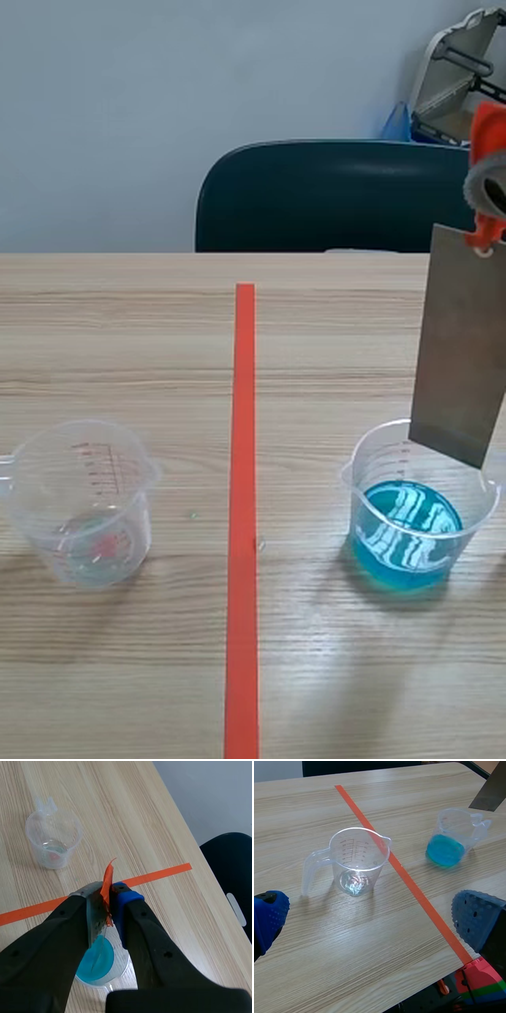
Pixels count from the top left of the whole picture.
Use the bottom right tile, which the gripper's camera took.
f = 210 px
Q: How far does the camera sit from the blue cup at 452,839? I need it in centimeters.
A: 38.5 cm.
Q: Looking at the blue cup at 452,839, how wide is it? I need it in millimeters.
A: Roughly 79 mm.
